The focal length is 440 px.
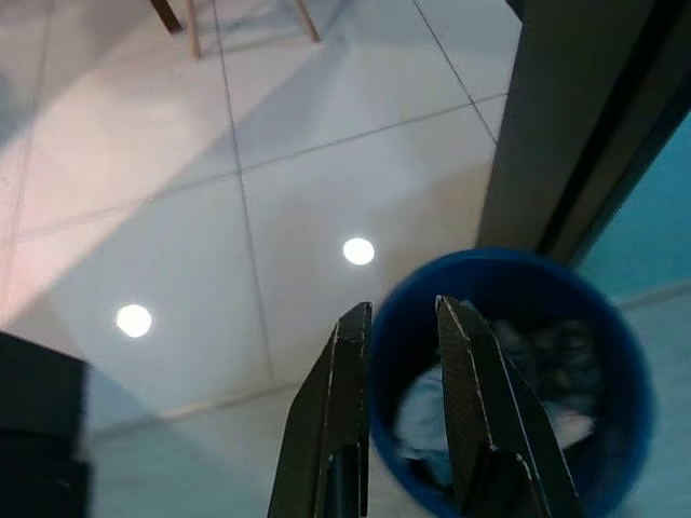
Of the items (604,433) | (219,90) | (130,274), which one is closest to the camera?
(604,433)

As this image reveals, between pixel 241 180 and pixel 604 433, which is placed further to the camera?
pixel 241 180

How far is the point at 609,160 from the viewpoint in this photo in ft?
1.227

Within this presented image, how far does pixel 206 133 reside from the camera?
1.034 meters

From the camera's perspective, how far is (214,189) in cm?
95.6

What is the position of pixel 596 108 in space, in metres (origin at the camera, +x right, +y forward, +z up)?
(0.198, 0.358, 0.122)

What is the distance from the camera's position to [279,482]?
66mm

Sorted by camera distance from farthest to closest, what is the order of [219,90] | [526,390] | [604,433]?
[219,90] → [604,433] → [526,390]

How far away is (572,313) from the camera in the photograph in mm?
496

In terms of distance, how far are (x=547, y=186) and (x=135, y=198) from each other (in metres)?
0.850

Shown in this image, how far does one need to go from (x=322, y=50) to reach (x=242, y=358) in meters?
0.791

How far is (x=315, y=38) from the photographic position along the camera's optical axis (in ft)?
3.738

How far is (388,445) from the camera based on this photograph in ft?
1.366

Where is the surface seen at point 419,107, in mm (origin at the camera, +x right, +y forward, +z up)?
(150, 986, 337)

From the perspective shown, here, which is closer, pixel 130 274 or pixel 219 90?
pixel 130 274

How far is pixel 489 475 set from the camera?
6.9 centimetres

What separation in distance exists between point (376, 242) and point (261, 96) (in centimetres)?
49.7

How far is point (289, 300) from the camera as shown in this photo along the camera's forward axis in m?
0.826

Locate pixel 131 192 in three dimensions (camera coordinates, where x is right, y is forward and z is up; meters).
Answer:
(-0.492, 0.978, 0.146)

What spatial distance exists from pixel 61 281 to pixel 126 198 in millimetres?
219

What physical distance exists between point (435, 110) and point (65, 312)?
0.872 metres

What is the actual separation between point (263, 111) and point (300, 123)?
0.340 ft

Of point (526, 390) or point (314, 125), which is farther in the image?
point (314, 125)
